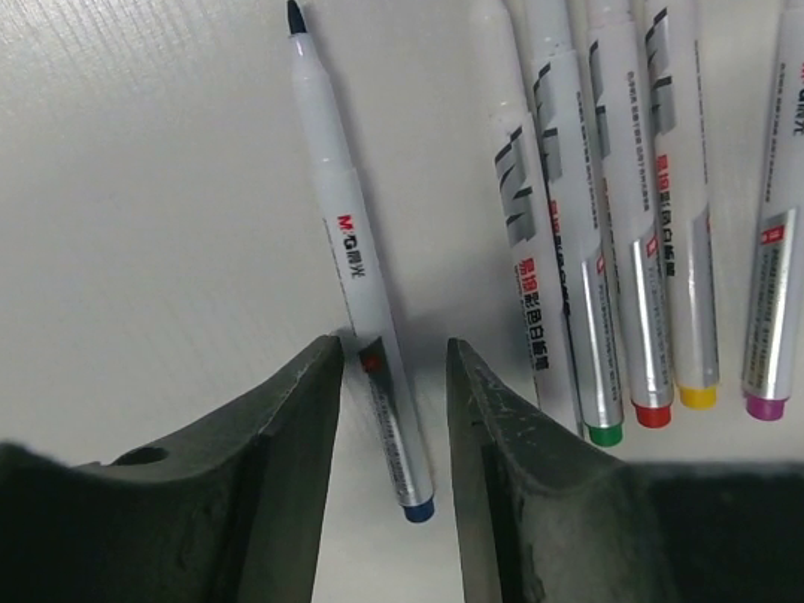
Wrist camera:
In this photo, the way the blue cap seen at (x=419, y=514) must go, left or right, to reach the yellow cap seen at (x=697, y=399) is right.
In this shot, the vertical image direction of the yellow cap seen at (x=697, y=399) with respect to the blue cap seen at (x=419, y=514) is up.
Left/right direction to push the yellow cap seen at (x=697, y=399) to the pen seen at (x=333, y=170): left.
